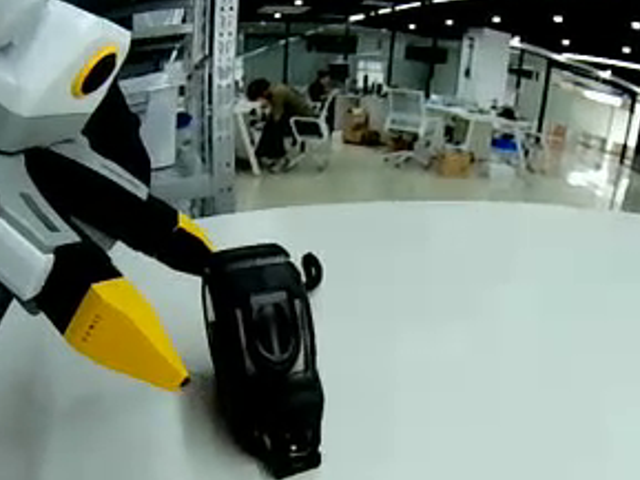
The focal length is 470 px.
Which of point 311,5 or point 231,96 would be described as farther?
point 311,5

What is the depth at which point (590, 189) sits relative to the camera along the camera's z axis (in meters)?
4.403

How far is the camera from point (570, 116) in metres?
5.440

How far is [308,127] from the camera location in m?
4.749

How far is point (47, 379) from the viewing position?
0.282 metres

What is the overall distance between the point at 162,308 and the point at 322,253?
6.68 inches

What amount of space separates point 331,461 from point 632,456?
17.0 centimetres

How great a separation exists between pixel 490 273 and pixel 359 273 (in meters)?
0.126

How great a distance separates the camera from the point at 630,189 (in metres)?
4.239

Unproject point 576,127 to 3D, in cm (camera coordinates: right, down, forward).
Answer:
(319.0, -169.7, 538.7)

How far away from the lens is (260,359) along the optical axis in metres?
0.207

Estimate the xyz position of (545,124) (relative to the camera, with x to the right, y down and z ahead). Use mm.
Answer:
(2715, -1627, 5356)

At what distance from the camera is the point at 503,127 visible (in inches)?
192.98

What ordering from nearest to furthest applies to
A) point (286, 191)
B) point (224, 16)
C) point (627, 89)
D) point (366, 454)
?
point (366, 454) → point (224, 16) → point (286, 191) → point (627, 89)

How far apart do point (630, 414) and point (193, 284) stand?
365mm

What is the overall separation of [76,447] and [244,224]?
0.382 m

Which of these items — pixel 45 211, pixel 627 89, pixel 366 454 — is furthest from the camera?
pixel 627 89

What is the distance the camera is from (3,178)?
156 mm

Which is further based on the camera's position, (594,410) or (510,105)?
(510,105)

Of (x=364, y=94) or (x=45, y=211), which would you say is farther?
(x=364, y=94)

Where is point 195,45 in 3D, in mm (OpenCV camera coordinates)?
(-450, -739, 1581)

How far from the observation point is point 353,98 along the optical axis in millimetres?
5628

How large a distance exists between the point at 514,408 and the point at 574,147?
5.905 m
